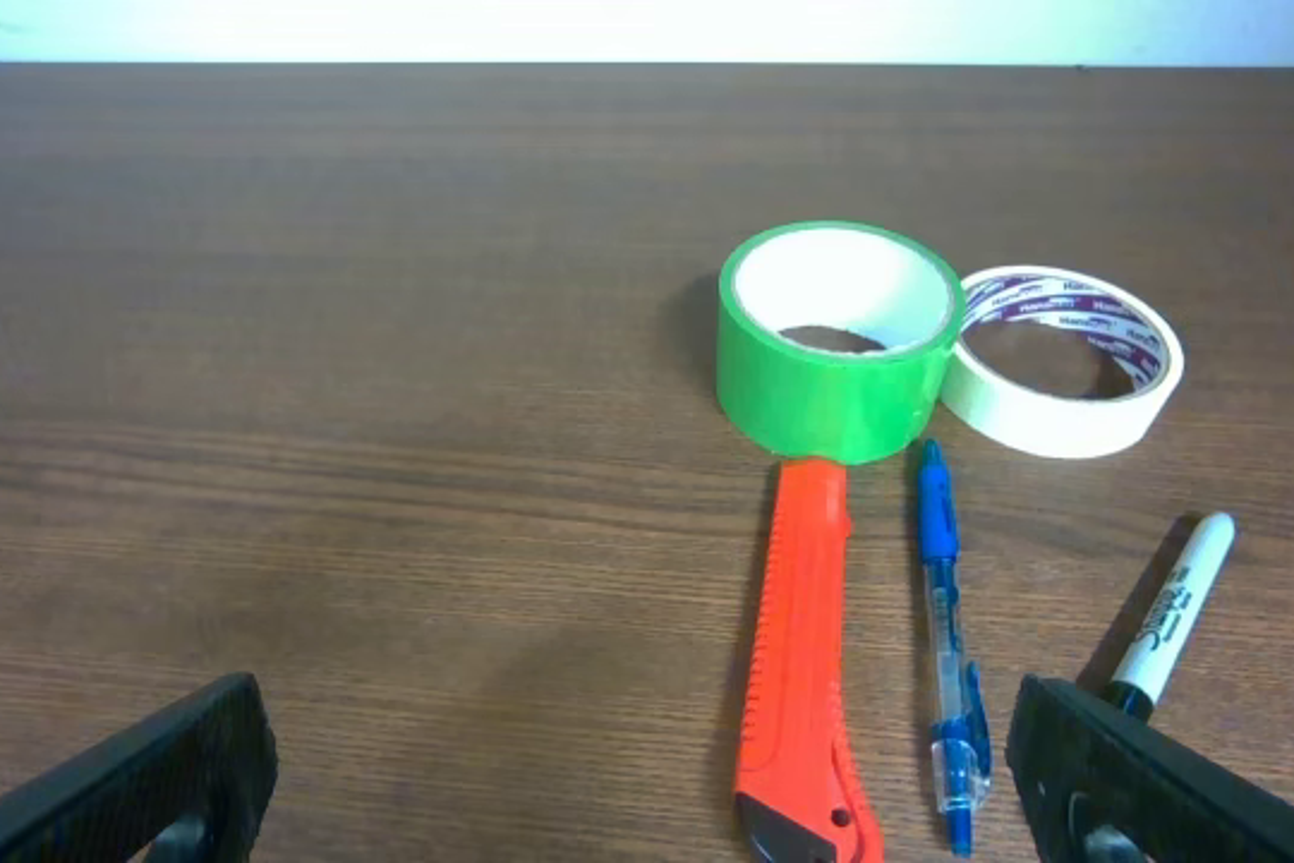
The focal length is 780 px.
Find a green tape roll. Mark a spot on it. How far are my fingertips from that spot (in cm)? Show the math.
Where the fingertips would meet: pixel (645, 714), depth ≈ 9.5 cm
Green tape roll: pixel (837, 406), depth ≈ 27.2 cm
Forward = object depth - fingertip depth = 27.2 - 9.5 = 17.7 cm
Right of the fingertips ≈ 6.7 cm
Down from the fingertips ≈ -4.3 cm
Straight-line distance = sqrt(forward^2 + right^2 + down^2) = sqrt(17.7^2 + 6.7^2 + (-4.3)^2) = 19.4 cm
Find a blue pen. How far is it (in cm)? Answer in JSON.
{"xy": [959, 732], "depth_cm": 21.6}
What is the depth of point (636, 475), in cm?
29.3
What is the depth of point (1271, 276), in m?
0.369
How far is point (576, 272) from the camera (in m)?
0.386
